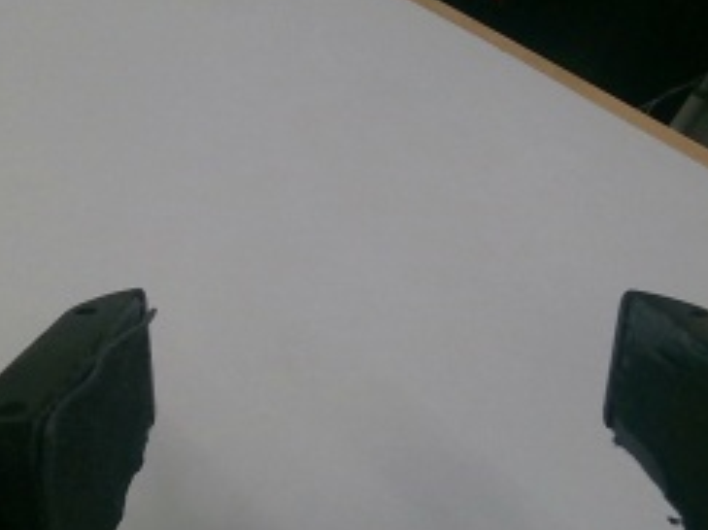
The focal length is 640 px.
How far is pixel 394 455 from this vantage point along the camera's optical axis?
0.162 metres

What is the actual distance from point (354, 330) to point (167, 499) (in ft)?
0.252

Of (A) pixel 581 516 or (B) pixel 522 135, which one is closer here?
(A) pixel 581 516

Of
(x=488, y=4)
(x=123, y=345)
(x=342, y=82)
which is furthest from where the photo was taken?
(x=488, y=4)

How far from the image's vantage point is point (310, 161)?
0.256 metres

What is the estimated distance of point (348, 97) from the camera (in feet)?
1.023

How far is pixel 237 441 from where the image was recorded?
5.97 inches

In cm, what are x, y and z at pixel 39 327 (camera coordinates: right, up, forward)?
(-8.0, -1.6, 15.6)

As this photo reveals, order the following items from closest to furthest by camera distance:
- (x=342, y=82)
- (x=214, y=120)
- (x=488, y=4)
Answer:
(x=214, y=120) < (x=342, y=82) < (x=488, y=4)

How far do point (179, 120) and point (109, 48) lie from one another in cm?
6.3

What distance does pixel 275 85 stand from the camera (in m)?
0.298

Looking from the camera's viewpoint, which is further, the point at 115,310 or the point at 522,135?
the point at 522,135

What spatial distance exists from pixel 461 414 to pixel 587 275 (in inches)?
4.09

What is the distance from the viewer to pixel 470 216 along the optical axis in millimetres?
261

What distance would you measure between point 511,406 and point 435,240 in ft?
0.248

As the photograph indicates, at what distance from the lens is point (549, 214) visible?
0.284 metres

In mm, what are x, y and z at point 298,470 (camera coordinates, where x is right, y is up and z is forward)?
(-13, -50, 151)

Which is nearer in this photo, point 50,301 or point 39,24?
point 50,301

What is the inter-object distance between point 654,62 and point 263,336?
5.610ft

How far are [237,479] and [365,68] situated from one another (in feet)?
0.839

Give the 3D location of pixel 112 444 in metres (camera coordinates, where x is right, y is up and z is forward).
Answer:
(-0.030, -0.022, 0.076)

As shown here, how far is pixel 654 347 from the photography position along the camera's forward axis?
0.289 feet

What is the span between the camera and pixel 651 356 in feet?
0.291
